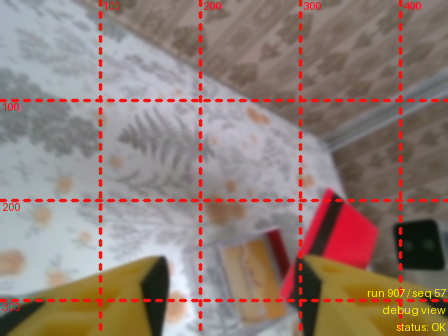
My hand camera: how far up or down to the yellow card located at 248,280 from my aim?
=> 183 mm down
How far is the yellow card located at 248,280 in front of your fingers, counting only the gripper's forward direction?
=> 158 mm
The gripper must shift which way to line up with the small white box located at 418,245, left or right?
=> Right
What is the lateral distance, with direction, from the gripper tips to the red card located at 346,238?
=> 82 mm right
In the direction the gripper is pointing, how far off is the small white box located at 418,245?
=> 106 mm
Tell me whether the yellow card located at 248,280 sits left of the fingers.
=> Nope
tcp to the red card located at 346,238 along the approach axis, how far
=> 80 mm
